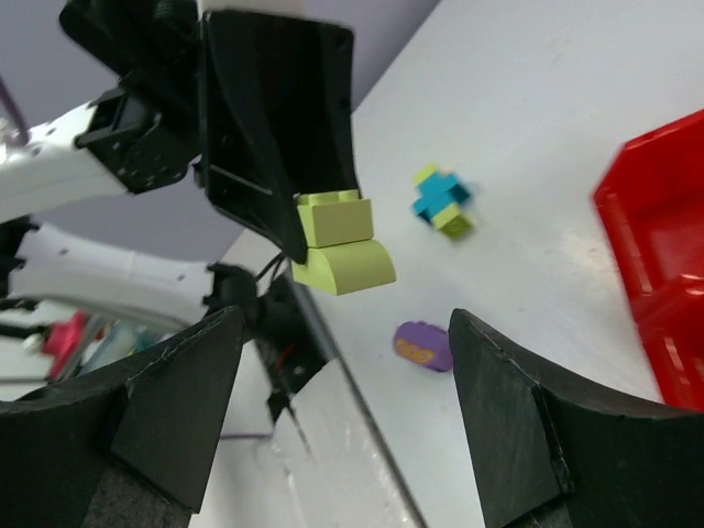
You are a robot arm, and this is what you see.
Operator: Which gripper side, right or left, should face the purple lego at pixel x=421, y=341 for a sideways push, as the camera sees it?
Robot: right
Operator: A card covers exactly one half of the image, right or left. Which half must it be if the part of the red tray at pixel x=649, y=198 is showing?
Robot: left
